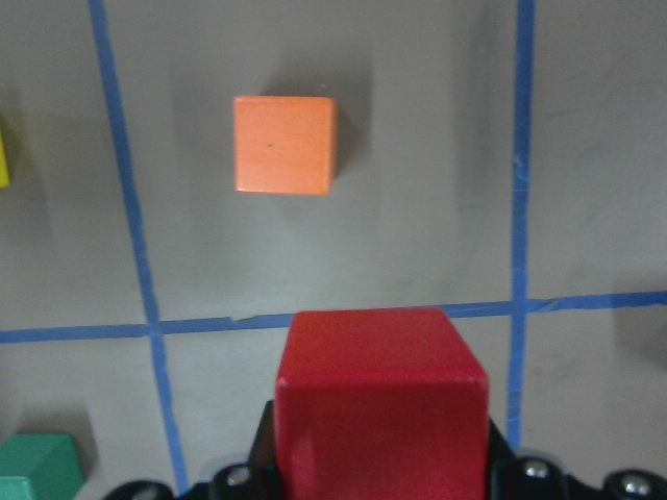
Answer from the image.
**Question:** If I'm looking through this camera, how far away is the red block @ (379,400)? A rough figure will do. Write numbers in words.
**Answer:** Twelve centimetres.

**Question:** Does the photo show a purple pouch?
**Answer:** No.

